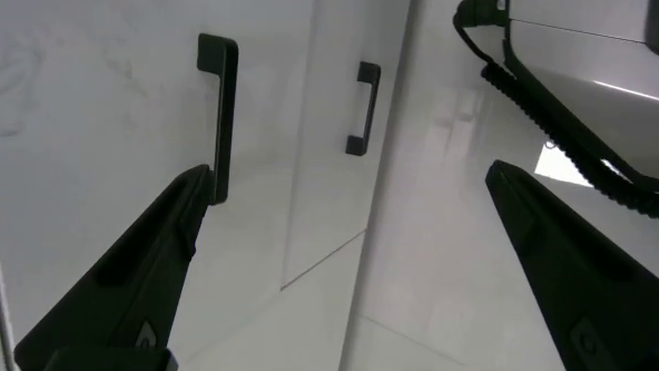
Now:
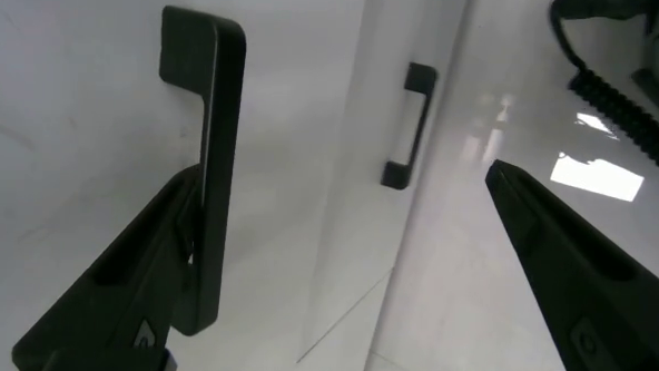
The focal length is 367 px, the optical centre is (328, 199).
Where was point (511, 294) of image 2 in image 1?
[467, 251]
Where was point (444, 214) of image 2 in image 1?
[412, 188]
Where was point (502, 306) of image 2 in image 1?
[461, 262]
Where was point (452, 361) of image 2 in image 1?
[425, 314]
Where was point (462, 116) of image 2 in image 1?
[421, 107]
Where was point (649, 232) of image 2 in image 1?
[565, 191]
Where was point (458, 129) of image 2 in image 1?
[418, 118]
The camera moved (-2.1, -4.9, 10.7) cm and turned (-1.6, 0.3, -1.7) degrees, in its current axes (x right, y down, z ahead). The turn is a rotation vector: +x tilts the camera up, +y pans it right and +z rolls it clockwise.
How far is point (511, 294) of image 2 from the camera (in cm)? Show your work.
Match in image 1: (467, 251)
Lens distortion: small
With the camera's turn undone = (467, 251) rotated by (1.6, -0.3, 1.7) degrees = (463, 245)
Shift in y = 245 - 294 = -49 px
Pixels from centre = 245 - 199 = 46 px
Depth = (focal length × move down - pixels from centre × move ahead) / shift = (367 × (-4.9) - 46 × 10.7) / (-49) = (-1798.3 - 492.2) / (-49) = -2290.5 / (-49) = 46.7 cm
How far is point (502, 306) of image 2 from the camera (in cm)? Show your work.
Match in image 1: (461, 262)
Lens distortion: small
With the camera's turn undone = (461, 262) rotated by (1.6, -0.3, 1.7) degrees = (456, 255)
Shift in y = 255 - 306 = -51 px
Pixels from centre = 255 - 199 = 56 px
Depth = (focal length × move down - pixels from centre × move ahead) / shift = (367 × (-4.9) - 56 × 10.7) / (-51) = (-1798.3 - 599.2) / (-51) = -2397.5 / (-51) = 47.0 cm
